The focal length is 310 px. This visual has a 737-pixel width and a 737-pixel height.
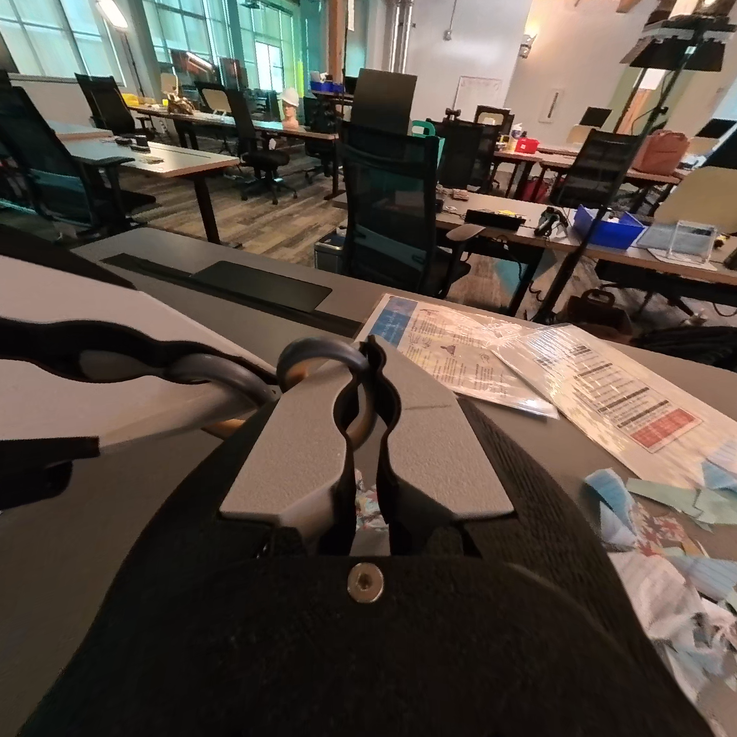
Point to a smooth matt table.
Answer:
(199, 319)

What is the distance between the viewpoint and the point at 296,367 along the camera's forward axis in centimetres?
11.3

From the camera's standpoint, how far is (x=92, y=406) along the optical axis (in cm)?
9.7

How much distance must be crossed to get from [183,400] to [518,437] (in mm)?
356

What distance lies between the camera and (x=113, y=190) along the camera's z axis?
191.3cm

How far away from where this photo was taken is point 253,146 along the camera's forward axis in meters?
3.624

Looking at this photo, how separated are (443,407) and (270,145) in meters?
5.211

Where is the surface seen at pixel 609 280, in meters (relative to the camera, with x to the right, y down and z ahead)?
(1.132, -0.416, 1.453)

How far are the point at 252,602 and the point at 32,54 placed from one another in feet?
28.330

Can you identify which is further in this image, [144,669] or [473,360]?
[473,360]

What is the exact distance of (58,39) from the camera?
489.1 cm

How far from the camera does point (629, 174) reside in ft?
9.591

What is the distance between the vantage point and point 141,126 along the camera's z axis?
14.810 feet

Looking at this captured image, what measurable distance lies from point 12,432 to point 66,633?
226 millimetres

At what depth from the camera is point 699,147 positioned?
141.10 inches

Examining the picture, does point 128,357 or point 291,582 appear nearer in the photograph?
point 291,582

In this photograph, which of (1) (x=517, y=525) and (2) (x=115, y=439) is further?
(2) (x=115, y=439)

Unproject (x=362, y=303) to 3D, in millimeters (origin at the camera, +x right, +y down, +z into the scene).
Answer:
(-10, -119, 562)
